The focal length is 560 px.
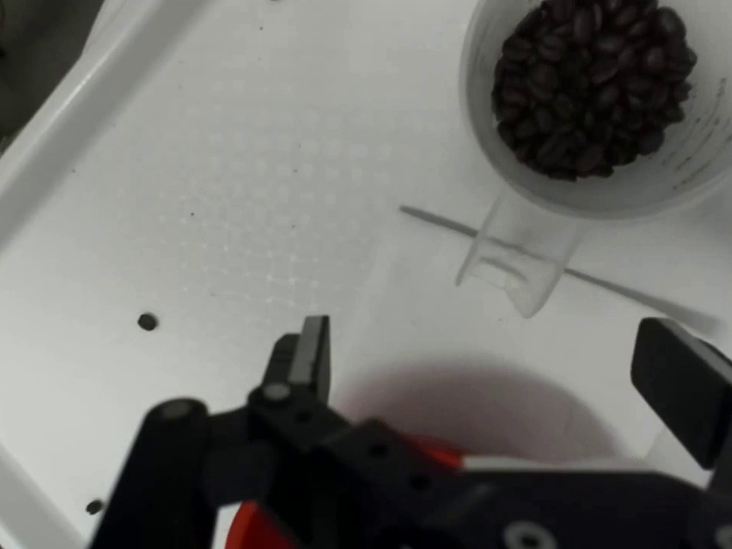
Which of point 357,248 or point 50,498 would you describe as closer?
point 357,248

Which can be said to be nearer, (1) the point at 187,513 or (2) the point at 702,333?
(1) the point at 187,513

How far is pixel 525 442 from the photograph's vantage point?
263 millimetres

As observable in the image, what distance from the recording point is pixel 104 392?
32.1 centimetres

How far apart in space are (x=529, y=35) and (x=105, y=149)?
20.8 cm

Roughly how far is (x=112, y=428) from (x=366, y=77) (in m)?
0.243

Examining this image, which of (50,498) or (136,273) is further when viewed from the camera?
(50,498)

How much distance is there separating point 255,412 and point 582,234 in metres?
0.173

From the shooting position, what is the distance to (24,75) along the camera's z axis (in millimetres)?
1134

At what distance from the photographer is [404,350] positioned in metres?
0.266

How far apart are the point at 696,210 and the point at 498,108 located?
9.1 cm

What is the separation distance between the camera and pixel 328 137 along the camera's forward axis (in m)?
0.254

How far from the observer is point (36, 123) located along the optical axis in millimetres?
261

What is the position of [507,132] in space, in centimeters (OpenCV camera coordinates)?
(5.3, -5.4, 21.0)

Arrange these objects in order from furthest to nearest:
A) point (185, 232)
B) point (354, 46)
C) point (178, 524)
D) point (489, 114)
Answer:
1. point (185, 232)
2. point (354, 46)
3. point (489, 114)
4. point (178, 524)

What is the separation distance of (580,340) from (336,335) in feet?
0.369

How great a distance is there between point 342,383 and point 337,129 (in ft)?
0.404

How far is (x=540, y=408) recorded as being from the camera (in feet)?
0.841

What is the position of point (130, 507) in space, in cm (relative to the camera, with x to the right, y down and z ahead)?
(-3.6, 3.6, 8.6)

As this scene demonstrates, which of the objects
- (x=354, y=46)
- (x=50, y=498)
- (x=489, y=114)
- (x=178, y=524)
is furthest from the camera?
(x=50, y=498)

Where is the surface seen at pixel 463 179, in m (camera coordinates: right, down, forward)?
(0.042, -0.041, 0.243)

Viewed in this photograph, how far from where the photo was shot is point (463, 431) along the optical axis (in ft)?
0.885

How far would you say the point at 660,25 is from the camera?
18.6 centimetres
